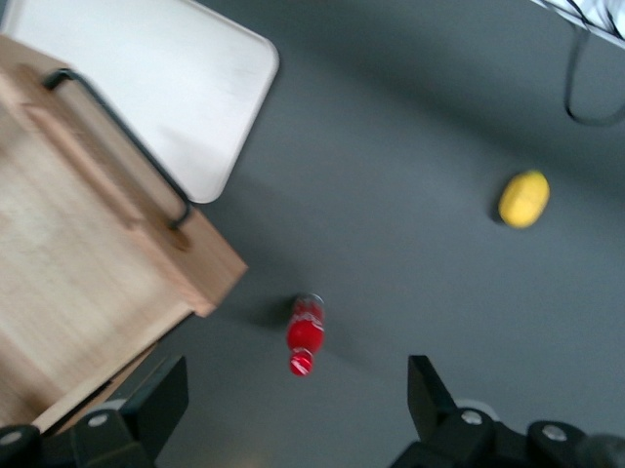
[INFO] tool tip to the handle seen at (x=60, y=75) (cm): 32
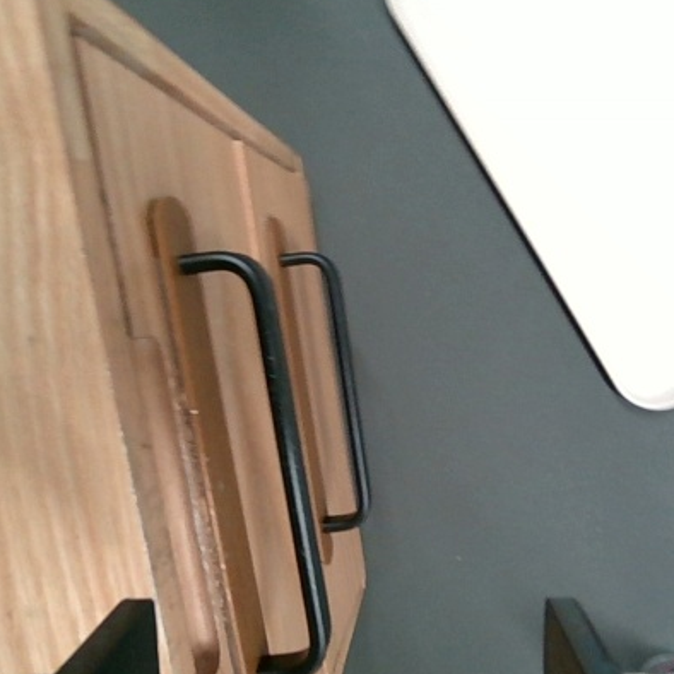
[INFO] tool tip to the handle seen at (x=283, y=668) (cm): 12
